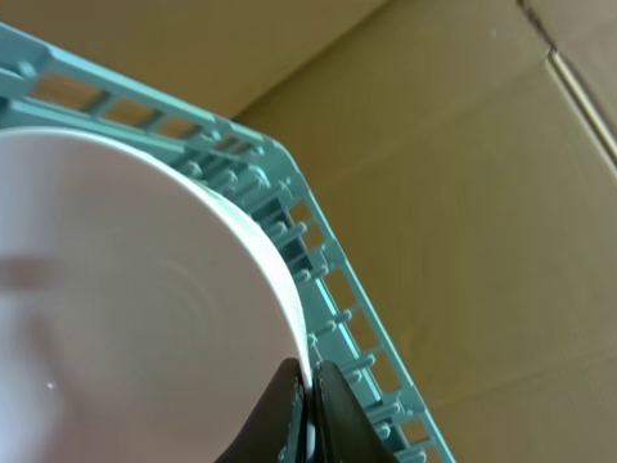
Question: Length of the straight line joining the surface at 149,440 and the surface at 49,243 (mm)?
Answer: 73

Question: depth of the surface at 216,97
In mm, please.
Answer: 622

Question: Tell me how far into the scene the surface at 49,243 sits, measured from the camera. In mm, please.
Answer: 137

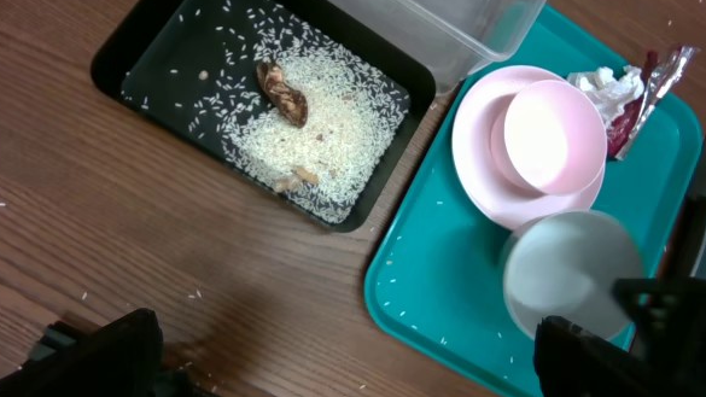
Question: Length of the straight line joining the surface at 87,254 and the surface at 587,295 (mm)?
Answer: 447

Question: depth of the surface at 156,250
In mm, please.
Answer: 355

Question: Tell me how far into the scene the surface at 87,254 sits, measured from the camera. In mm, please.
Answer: 342

